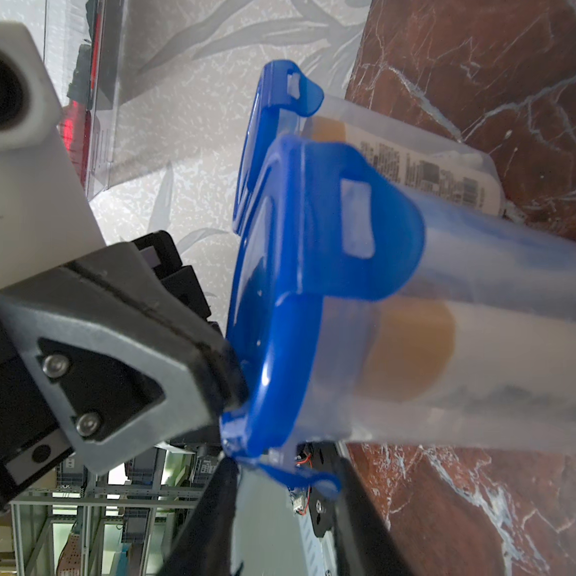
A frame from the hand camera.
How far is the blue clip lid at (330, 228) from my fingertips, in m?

Approximately 0.067 m.

